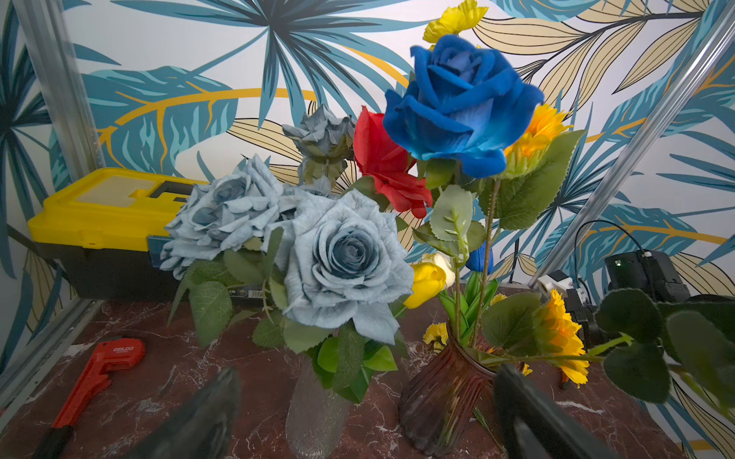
<question>Pulling the ruffled yellow pompom flower at [555, 329] toward the side edge of the photo it's farthest from: right or left?</question>
<answer>Left</answer>
<question>Which side edge of the image does the brown vase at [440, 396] fail to be nearer to than the ruffled yellow pompom flower at [555, 329], right or left?</question>
<answer>Right</answer>
